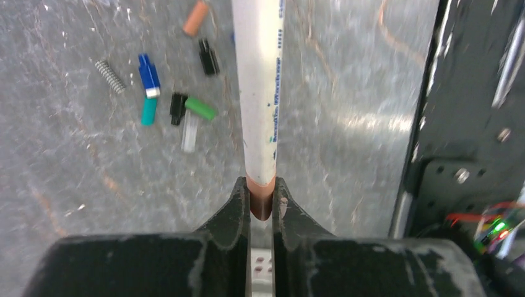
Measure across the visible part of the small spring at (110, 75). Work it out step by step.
Actual size ≈ 3.7 cm
Edge pixels: (99, 61), (122, 92)
Apparent size = √((122 − 99)² + (92 − 61)²) = 39 px
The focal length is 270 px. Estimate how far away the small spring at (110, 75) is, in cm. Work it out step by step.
Distance = focal length × actual size ÷ apparent size = 270 × 3.7 ÷ 39 = 25.6 cm
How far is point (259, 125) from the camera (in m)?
0.089
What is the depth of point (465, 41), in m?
0.240
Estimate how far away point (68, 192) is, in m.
0.328
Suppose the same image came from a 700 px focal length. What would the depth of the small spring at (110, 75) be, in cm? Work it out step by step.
Distance = focal length × actual size ÷ apparent size = 700 × 3.7 ÷ 39 = 66.4 cm
